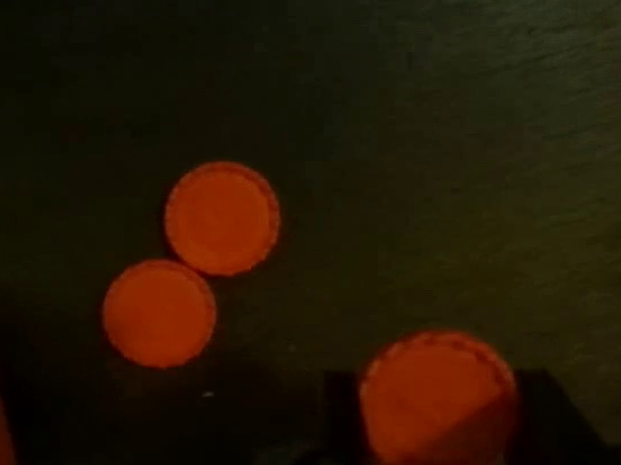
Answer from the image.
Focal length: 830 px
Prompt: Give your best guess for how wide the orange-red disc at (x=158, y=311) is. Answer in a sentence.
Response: The true width of the orange-red disc at (x=158, y=311) is 3.1 cm.

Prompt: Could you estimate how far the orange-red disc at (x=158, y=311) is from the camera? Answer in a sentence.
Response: From where the picture was taken, the orange-red disc at (x=158, y=311) is about 23.4 cm away.

